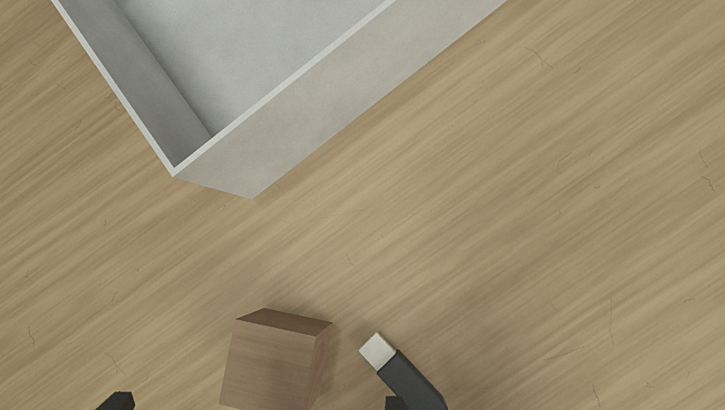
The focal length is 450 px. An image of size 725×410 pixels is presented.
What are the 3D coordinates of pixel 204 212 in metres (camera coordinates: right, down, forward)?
(-0.096, 0.004, 0.277)

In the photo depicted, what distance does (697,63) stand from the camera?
248 millimetres

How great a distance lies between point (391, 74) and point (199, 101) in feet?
0.399

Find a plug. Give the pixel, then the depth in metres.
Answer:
(402,375), 0.242 metres

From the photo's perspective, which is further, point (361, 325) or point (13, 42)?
point (13, 42)

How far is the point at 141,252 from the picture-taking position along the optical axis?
28.0 centimetres

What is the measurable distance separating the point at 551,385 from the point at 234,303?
7.19 inches

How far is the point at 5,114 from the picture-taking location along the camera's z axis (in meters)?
0.301

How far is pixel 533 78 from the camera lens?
0.258m

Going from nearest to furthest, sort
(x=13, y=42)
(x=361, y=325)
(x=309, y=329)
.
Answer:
(x=309, y=329)
(x=361, y=325)
(x=13, y=42)

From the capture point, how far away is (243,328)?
224 mm

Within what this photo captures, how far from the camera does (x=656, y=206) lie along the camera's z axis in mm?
244

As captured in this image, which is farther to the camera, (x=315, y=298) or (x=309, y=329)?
(x=315, y=298)

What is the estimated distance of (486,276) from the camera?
252mm

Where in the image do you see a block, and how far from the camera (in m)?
(275, 361), 0.221 m

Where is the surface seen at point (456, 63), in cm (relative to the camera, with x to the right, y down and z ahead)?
(5.5, -8.3, 26.5)

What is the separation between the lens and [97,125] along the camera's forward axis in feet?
0.956

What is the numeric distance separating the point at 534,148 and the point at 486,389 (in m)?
0.136
